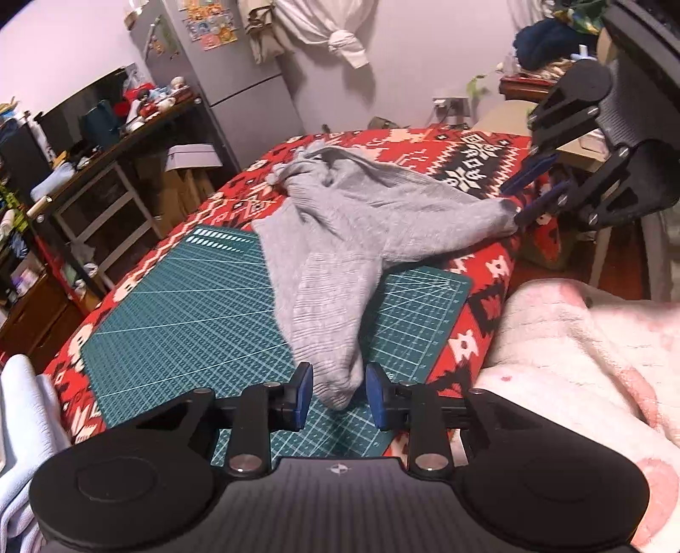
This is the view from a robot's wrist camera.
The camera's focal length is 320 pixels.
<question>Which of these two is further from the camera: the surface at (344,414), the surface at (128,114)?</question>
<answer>surface at (128,114)</answer>
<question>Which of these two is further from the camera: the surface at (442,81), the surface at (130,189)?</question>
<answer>surface at (130,189)</answer>
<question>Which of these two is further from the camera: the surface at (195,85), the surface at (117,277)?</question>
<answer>surface at (117,277)</answer>
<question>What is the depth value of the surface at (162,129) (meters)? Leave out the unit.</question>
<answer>1.34</answer>
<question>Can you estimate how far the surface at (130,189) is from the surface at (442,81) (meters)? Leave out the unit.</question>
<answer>1.70</answer>
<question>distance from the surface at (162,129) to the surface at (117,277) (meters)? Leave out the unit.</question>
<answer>0.87</answer>
